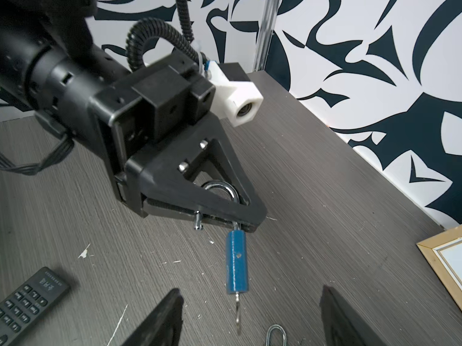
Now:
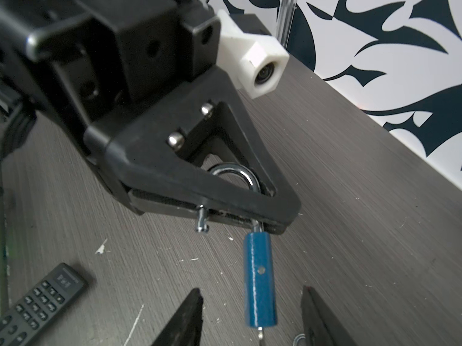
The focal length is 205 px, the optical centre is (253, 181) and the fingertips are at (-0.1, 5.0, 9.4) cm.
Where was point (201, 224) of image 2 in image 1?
[198, 224]
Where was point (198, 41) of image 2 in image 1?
[201, 102]
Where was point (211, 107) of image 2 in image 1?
[206, 143]
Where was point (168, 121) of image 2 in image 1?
[179, 154]
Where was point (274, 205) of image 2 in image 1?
[249, 212]
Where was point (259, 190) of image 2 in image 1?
[238, 200]
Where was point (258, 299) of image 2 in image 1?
[236, 274]
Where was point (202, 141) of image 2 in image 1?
[198, 164]
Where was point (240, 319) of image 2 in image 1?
[220, 314]
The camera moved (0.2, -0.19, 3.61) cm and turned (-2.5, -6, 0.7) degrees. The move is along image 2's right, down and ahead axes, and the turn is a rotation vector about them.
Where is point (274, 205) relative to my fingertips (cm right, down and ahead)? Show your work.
Same point in image 1: (249, 212)
Lens distortion: small
Without the rotation = (249, 212) rotated by (2.5, 6, -0.7) degrees = (271, 203)
Shift in x = 271 - 274 = -3 px, too small to triangulate
Estimated depth ≈ 9.8 cm
Right of the camera = (x - centre x) × depth / focal length = (274 - 253) × 9.8 / 205 = 1.0 cm
Down from the camera = (y - centre y) × depth / focal length = (205 - 181) × 9.8 / 205 = 1.1 cm
Offset = (right, down, depth) - fingertips = (1.0, 1.1, 9.8) - (-0.1, 5.0, 9.4) = (1.1, -3.9, 0.4) cm
Would closing now pinch that exact spot? no
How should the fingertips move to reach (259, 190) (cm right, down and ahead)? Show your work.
Same point in image 1: (238, 200)
Lens distortion: small
Without the rotation = (238, 200) rotated by (2.5, 6, -0.7) degrees = (260, 191)
Shift in x = 260 - 259 = 1 px, too small to triangulate
Estimated depth ≈ 10.5 cm
Right of the camera = (x - centre x) × depth / focal length = (259 - 253) × 10.5 / 205 = 0.3 cm
Down from the camera = (y - centre y) × depth / focal length = (190 - 181) × 10.5 / 205 = 0.5 cm
Offset = (right, down, depth) - fingertips = (0.3, 0.5, 10.5) - (-0.1, 5.0, 9.4) = (0.4, -4.5, 1.1) cm
Would closing now pinch that exact spot? no
